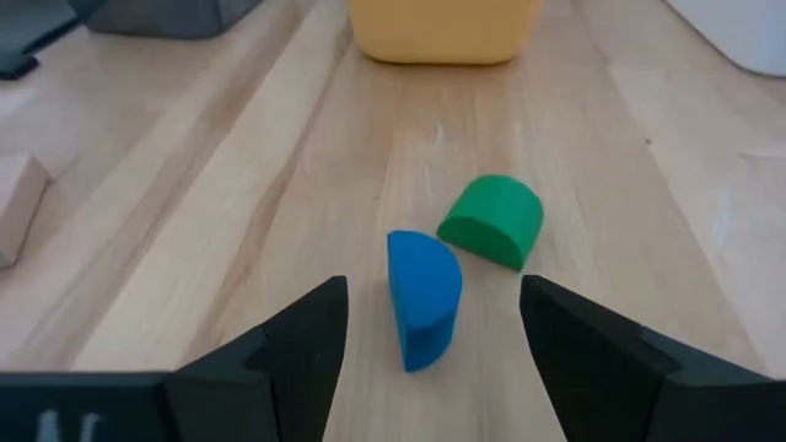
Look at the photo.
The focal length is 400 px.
1. To move the plain tan block @ 22,172 onto the spot of the green block @ 493,222 by the shortest path, which way does it go in the image, right or left? Return JSON.
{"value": "right"}
2. If the plain tan block @ 22,172 were shoved to the left across the picture, would it head toward the middle or the edge? Return JSON.
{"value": "the edge"}
3. Suppose the picture is drawn on a screen starting at its bottom row. Which shows up first, the blue block @ 424,271 or the plain tan block @ 22,172? Return JSON.
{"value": "the blue block"}
